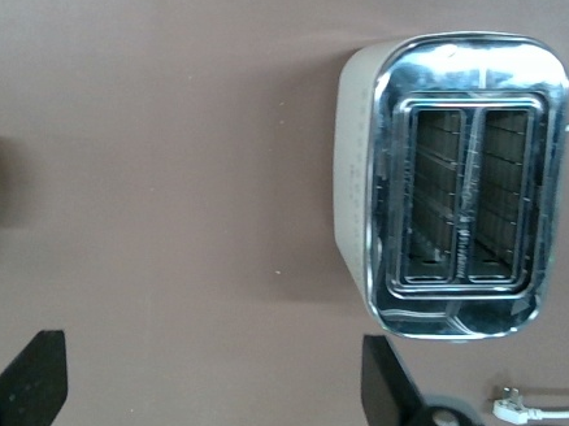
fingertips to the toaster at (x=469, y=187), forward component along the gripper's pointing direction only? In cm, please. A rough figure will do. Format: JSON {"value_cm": 24}
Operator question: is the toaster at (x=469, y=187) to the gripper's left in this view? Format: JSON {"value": false}
